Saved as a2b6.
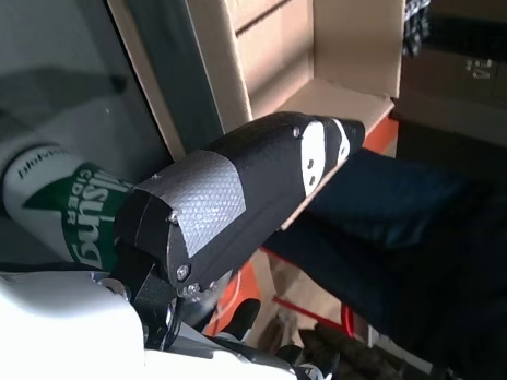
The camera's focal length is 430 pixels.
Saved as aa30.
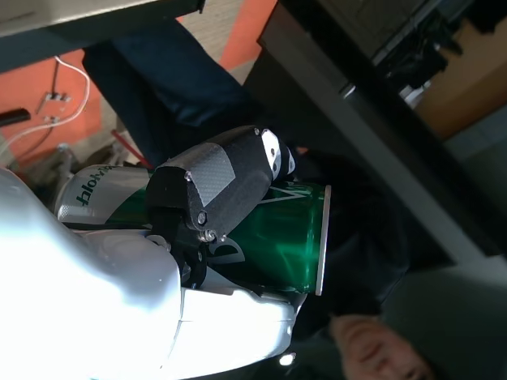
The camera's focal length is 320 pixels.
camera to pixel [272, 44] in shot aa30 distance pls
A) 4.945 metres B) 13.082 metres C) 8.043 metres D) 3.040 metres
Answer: D) 3.040 metres
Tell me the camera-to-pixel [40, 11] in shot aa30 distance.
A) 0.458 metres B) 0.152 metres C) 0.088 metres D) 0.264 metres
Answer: D) 0.264 metres
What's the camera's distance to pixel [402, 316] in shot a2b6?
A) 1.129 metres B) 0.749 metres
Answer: B) 0.749 metres
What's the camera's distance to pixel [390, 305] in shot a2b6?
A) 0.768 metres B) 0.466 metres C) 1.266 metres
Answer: A) 0.768 metres
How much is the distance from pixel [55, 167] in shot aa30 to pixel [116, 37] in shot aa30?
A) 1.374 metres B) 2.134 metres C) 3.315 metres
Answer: B) 2.134 metres
